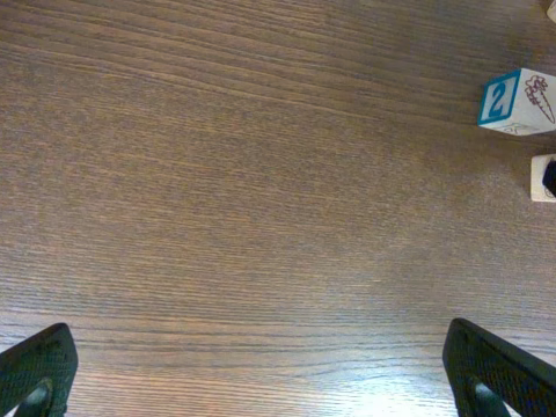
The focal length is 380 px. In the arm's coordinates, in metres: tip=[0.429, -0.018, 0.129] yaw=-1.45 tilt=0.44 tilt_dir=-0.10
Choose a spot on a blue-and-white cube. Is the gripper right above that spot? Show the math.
Blue-and-white cube: pixel (522, 94)
Spot straight below the gripper: (237, 257)
Gap right in the picture ≈ 0.162 m
Gap up in the picture ≈ 0.098 m
Picture right, in the arm's axes = (cos(yaw), sin(yaw)) = (cos(-1.45), sin(-1.45)) = (0.121, -0.993)
Picture up, in the arm's axes = (-sin(yaw), cos(yaw)) = (0.993, 0.121)
Move = gap right × picture right + gap up × picture up = 0.162 × (0.121, -0.993) + 0.098 × (0.993, 0.121) = (0.117, -0.149) m
Target = tip + move = (0.429, -0.018) + (0.117, -0.149) = (0.546, -0.167) m
Distance to move = √(0.117² + (-0.149)²) = 0.189 m
Lined up (within 0.02 m)? 0.189 ≥ 0.02, so no
